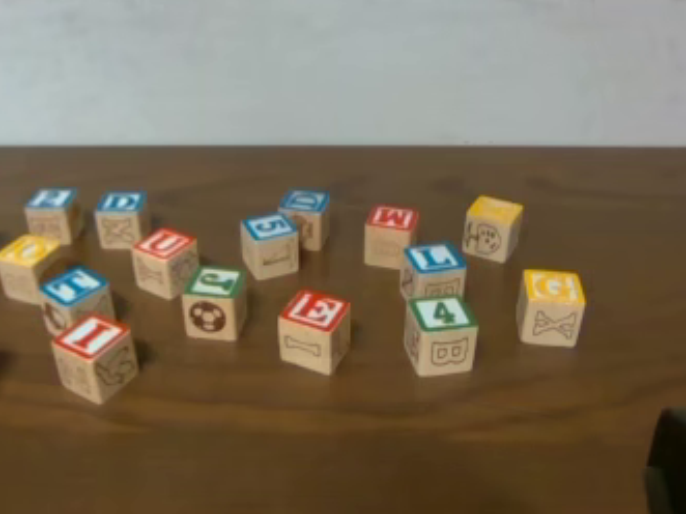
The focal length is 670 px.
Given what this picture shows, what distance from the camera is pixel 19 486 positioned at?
292mm

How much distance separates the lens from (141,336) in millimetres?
383

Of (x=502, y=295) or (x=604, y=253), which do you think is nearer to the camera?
(x=502, y=295)

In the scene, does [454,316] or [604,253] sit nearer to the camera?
[454,316]

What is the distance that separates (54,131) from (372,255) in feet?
1.162

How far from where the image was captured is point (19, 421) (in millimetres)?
324

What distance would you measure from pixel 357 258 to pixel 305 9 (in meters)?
0.235

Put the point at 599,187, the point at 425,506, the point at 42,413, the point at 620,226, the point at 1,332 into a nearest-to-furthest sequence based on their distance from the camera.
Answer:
the point at 425,506, the point at 42,413, the point at 1,332, the point at 620,226, the point at 599,187

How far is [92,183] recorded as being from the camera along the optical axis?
55.0 cm

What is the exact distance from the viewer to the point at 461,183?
0.561 m

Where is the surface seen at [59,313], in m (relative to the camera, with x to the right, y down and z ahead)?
(-0.158, 0.032, 0.362)

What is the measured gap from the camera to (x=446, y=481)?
11.98 inches

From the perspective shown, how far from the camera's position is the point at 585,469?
0.313 metres

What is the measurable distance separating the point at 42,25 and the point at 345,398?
0.436 metres

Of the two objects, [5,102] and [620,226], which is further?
[5,102]

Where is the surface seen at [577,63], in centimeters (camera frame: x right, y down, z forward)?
(20.0, -16.7, 58.9)

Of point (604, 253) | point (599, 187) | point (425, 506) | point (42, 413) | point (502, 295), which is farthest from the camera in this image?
point (599, 187)

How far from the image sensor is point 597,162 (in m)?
0.597

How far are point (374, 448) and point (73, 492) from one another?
5.40 inches

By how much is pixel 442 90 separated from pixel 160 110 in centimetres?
25.5

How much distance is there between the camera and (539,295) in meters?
0.375

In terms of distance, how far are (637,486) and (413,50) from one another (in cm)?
39.6

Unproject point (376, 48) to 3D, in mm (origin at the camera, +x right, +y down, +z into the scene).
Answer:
(28, -179, 578)
